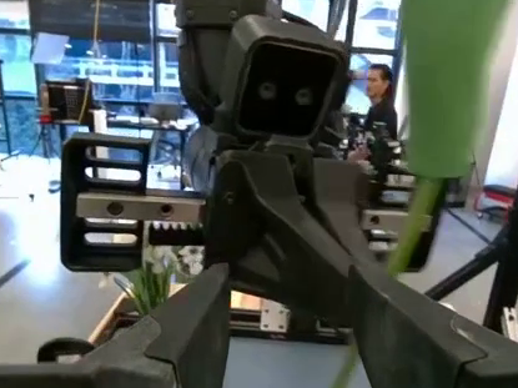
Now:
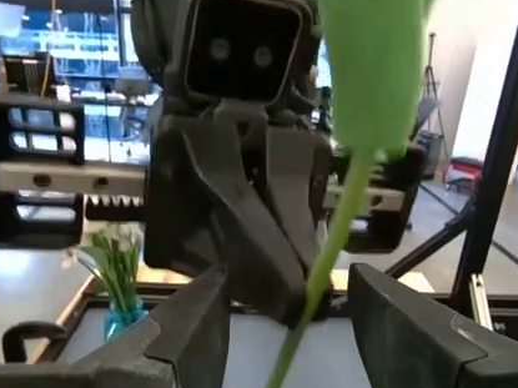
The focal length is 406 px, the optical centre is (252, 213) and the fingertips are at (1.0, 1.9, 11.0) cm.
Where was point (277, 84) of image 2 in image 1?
[314, 120]
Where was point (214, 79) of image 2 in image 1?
[259, 117]
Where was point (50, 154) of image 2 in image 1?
[119, 184]
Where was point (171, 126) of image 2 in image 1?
[232, 159]
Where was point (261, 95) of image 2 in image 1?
[301, 130]
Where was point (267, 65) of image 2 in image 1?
[307, 104]
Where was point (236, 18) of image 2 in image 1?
[281, 64]
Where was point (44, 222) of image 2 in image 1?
[108, 246]
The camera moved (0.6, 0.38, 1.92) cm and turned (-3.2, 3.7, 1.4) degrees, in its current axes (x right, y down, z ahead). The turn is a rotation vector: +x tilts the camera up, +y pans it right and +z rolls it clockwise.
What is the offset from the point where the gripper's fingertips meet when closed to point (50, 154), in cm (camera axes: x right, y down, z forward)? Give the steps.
Same point in image 1: (119, 184)
Lens distortion: small
Without the rotation = (119, 184) rotated by (3.2, -3.7, -1.4) degrees = (87, 164)
Shift in x = 87 - 50 = 37 px
Pixels from centre = 87 - 252 = -165 px
Depth = (focal length * move right - pixels from centre * move ahead) / shift = (406 * 0.6 - (-165) * 1.92) / 37 = (243.6 - (-316.8)) / 37 = 560.4 / 37 = 15.1 cm
Right of the camera = (x - centre x) * depth / focal length = (50 - 252) * 15.1 / 406 = -7.5 cm
Down from the camera = (y - centre y) * depth / focal length = (154 - 213) * 15.1 / 406 = -2.2 cm
Offset = (right, down, depth) - fingertips = (-7.5, -2.2, 15.1) - (1.0, 1.9, 11.0) = (-8.5, -4.1, 4.1) cm
Would the fingertips close on that exact spot? no
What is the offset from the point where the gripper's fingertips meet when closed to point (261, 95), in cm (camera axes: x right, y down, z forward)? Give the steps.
Same point in image 1: (301, 130)
Lens distortion: small
Without the rotation = (301, 130) rotated by (3.2, -3.7, -1.4) degrees = (273, 106)
Shift in x = 273 - 261 = 12 px
Pixels from centre = 273 - 252 = 21 px
Depth = (focal length * move right - pixels from centre * move ahead) / shift = (406 * 0.6 - 21 * 1.92) / 12 = (243.6 - 40.32) / 12 = 203.28 / 12 = 16.9 cm
Right of the camera = (x - centre x) * depth / focal length = (261 - 252) * 16.9 / 406 = 0.4 cm
Down from the camera = (y - centre y) * depth / focal length = (95 - 213) * 16.9 / 406 = -4.9 cm
Offset = (right, down, depth) - fingertips = (0.4, -4.9, 16.9) - (1.0, 1.9, 11.0) = (-0.6, -6.8, 5.9) cm
Would the fingertips close on that exact spot? no
